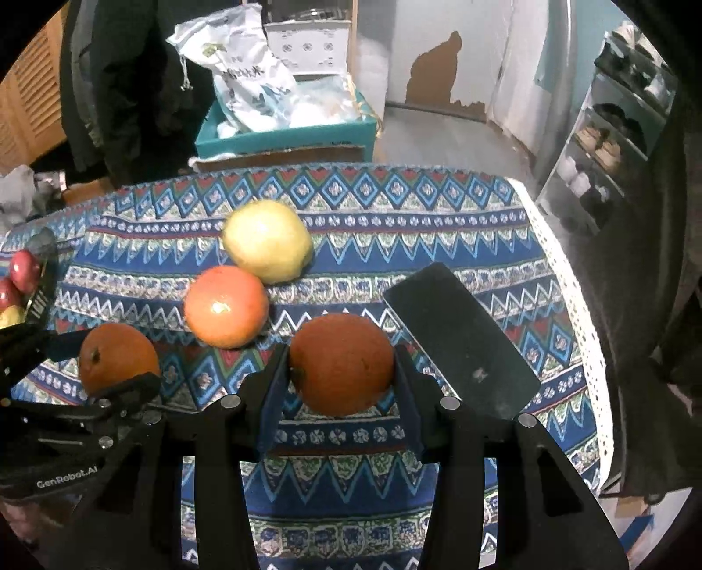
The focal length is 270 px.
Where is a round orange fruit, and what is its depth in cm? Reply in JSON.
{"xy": [342, 359], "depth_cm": 9.5}
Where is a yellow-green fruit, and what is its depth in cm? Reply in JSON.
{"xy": [266, 240], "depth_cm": 20.4}
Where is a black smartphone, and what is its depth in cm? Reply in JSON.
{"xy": [444, 319], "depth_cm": 21.8}
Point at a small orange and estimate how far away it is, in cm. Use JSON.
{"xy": [225, 301], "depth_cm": 17.7}
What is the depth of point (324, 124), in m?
0.429
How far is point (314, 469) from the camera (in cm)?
15.3
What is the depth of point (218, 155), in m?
0.433
